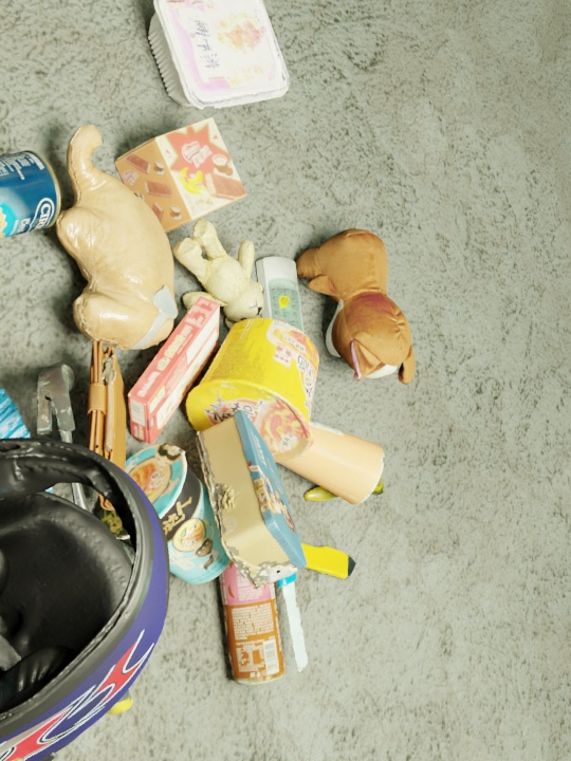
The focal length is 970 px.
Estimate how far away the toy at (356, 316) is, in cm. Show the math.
Endpoints: (356, 229), (403, 383)
Actual span: about 19.9 cm
Span in pixels = sqrt((403 - 356)^2 + (383 - 229)^2) = 161 px
Distance = focal length * actual span / span in pixels = 970 * 19.9 / 161 = 119.9 cm
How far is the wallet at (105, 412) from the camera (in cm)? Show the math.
Endpoints: (108, 345), (108, 459)
Actual span: about 10.9 cm
Span in pixels = 459 - 345 = 114 px
Distance = focal length * actual span / span in pixels = 970 * 10.9 / 114 = 92.7 cm
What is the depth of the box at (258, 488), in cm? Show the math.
Endpoints: (224, 420), (276, 582)
Actual span: about 17.1 cm
Span in pixels = sqrt((276 - 224)^2 + (582 - 420)^2) = 170 px
Distance = focal length * actual span / span in pixels = 970 * 17.1 / 170 = 97.6 cm
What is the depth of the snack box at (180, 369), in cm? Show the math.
Endpoints: (220, 303), (131, 435)
Actual span: about 16.7 cm
Span in pixels = sqrt((220 - 131)^2 + (435 - 303)^2) = 159 px
Distance = focal length * actual span / span in pixels = 970 * 16.7 / 159 = 101.9 cm
